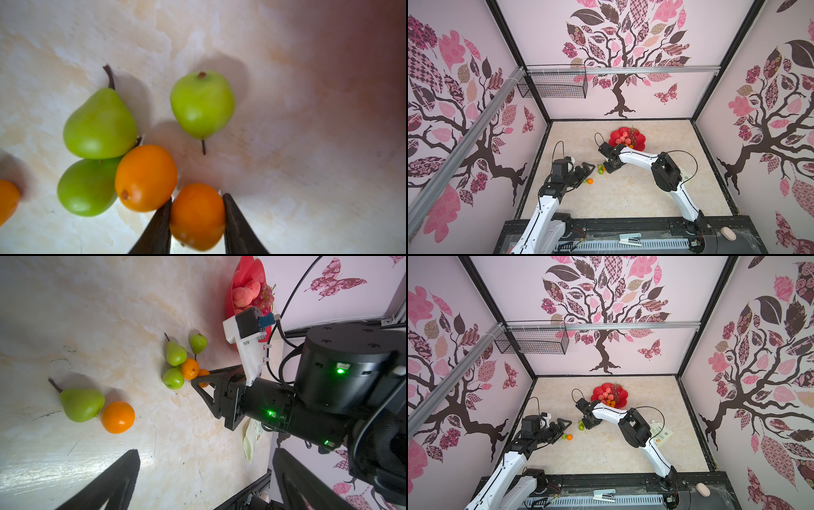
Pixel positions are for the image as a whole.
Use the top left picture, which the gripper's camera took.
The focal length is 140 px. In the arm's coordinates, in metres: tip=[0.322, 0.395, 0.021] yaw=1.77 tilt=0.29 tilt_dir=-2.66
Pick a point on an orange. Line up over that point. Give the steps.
Orange: pixel (198, 216)
Spot straight below the gripper: (196, 202)
Error right in the image ≈ 0.003 m
Error up in the image ≈ 0.009 m (measured in the arm's xy plane; from this camera angle, the point appears below the landing spot)
Image right, in the arm's axes = (cos(yaw), sin(yaw)) = (cos(1.77), sin(1.77)) = (-0.198, 0.980)
Image up, in the arm's axes = (-sin(yaw), cos(yaw)) = (-0.980, -0.198)
Move = error right × image right + error up × image up = 0.003 × (-0.198, 0.980) + 0.009 × (-0.980, -0.198) = (-0.009, 0.001) m
Goal = tip + move = (0.322, 0.395) + (-0.009, 0.001) = (0.313, 0.396) m
Length of the move = √((-0.009)² + 0.001²) = 0.009 m
Lined up before the move (within 0.02 m)? 0.009 < 0.02, so yes
